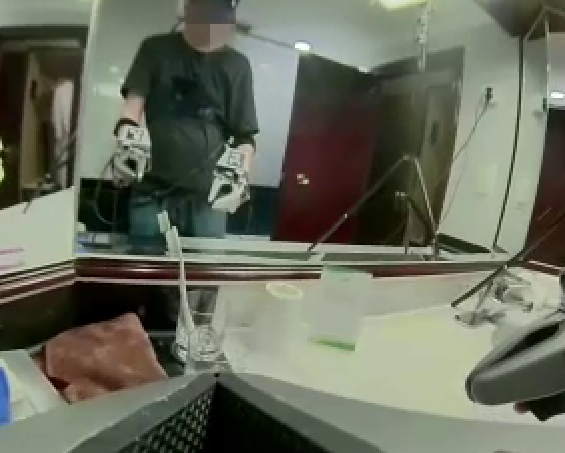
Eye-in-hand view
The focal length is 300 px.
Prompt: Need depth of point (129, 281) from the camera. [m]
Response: 0.418m.

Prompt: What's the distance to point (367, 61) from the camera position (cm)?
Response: Estimated at 224.7cm.

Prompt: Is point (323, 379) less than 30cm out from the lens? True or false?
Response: False.

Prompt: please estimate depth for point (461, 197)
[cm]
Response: 164.4cm, roughly.

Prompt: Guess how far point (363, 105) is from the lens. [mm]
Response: Maybe 2278mm.

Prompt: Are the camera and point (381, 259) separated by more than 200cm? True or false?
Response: False.

